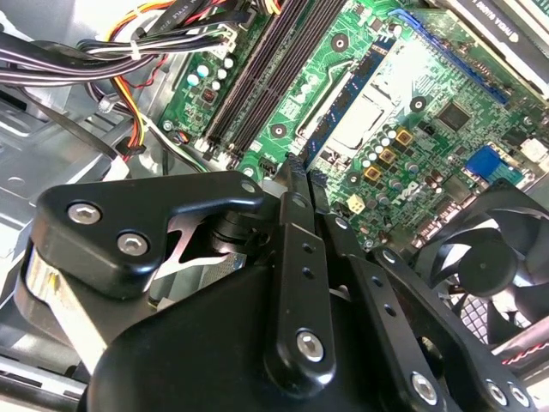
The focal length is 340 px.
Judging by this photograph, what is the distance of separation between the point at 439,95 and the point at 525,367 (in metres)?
0.18

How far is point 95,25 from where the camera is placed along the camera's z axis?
0.790 ft

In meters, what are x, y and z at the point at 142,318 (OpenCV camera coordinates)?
(-0.026, 0.023, 0.069)

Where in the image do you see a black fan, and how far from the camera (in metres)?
[489,258], 0.205 metres

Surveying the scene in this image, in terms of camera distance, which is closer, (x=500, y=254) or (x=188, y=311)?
(x=188, y=311)

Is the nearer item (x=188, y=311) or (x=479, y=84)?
(x=188, y=311)

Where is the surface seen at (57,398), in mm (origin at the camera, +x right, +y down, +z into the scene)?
(-118, 107, 185)

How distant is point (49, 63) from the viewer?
0.16m

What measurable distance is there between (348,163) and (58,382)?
23.5 cm

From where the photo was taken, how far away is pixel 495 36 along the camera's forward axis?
163 millimetres

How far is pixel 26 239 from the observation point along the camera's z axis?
0.14 m

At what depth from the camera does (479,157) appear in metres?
0.27

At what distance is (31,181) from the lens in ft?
0.51

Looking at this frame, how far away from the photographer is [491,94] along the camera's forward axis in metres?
0.24

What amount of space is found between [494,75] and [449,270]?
0.13 meters

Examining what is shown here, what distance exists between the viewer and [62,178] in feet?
0.55

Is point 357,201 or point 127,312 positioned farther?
point 357,201

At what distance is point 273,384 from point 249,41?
21.5 centimetres
